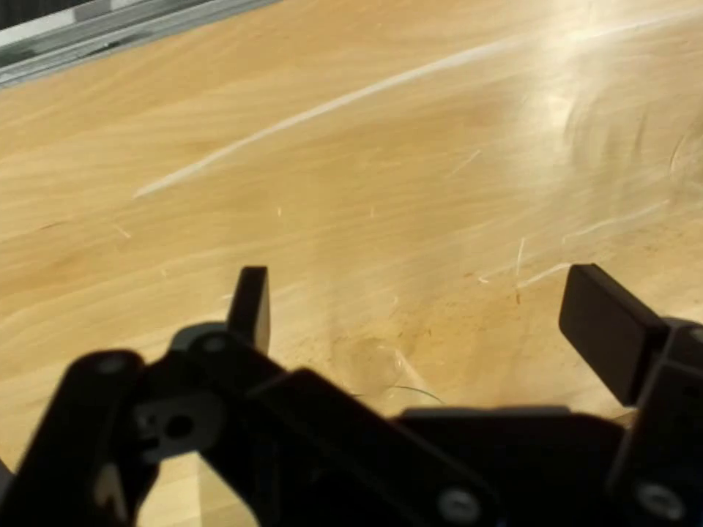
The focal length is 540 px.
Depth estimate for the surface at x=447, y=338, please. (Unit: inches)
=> Roughly 15.5 in.
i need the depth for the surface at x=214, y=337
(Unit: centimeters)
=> That's 11.1 cm.
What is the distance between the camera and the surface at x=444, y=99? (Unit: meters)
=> Roughly 0.320 m.
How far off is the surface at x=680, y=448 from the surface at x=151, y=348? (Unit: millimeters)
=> About 327 mm apart.
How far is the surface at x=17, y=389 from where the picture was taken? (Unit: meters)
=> Maybe 0.343 m.
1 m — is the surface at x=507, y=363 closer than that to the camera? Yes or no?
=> Yes
